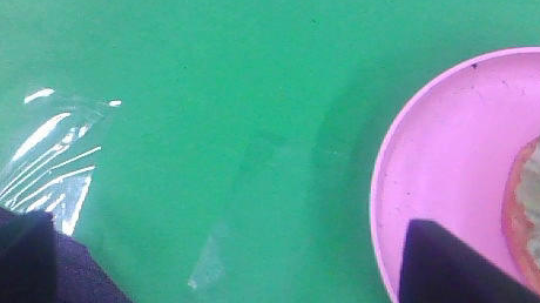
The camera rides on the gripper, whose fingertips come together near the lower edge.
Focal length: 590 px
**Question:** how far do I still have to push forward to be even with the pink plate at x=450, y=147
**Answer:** In the pointing direction, the distance still to close between the jaws and the pink plate is 21.1 cm.

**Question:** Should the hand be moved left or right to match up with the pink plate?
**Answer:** To reach the pink plate, the hand has to go right.

